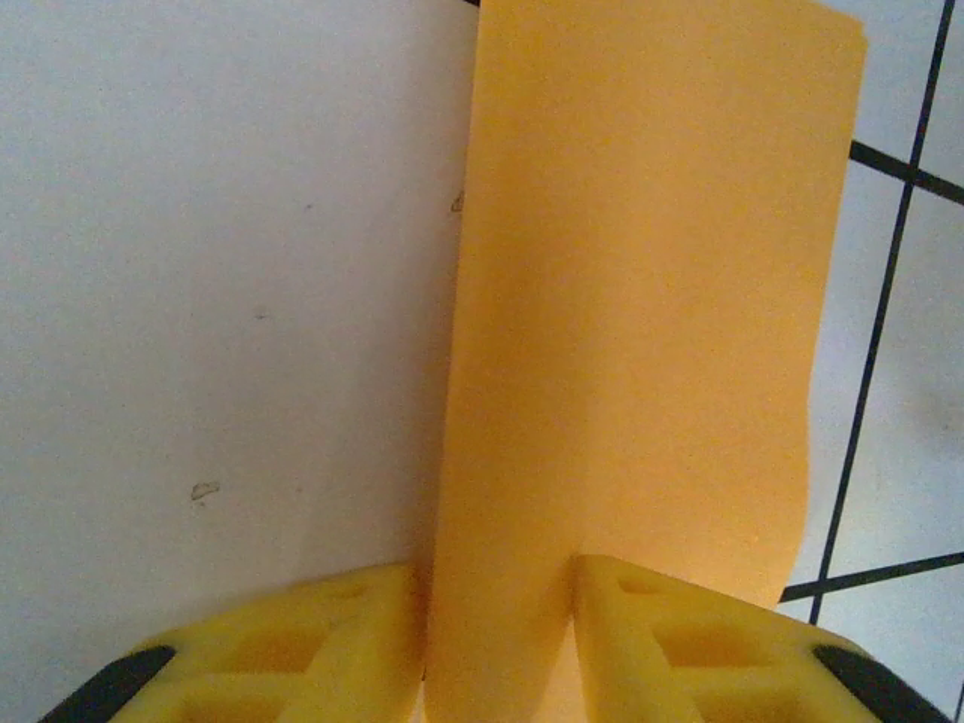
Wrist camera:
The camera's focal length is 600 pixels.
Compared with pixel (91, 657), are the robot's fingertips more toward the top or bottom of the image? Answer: top
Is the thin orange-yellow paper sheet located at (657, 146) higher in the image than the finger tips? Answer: yes
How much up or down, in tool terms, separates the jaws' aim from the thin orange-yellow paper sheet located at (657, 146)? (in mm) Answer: 62 up
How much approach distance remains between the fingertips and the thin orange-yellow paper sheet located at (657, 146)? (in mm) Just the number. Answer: 31
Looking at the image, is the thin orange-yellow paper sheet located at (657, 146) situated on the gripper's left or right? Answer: right
